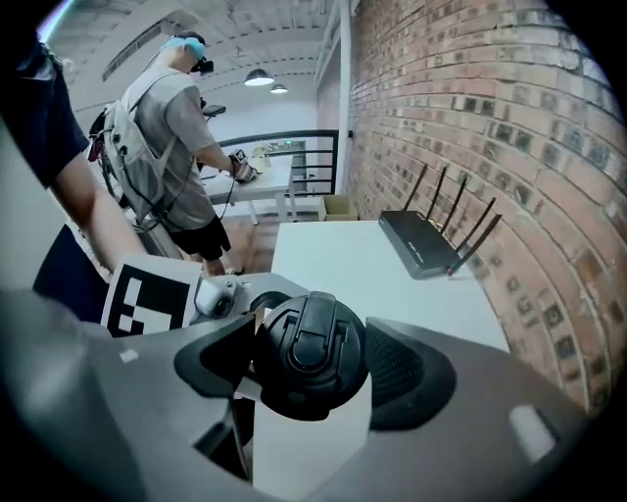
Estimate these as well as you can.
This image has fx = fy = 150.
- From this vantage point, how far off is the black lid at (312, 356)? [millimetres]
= 78
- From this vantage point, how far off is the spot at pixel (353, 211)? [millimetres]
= 1454
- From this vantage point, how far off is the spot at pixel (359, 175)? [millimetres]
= 1330
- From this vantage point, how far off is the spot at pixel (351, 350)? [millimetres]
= 82
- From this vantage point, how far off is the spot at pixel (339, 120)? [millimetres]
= 1124
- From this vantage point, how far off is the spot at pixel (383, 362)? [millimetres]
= 63
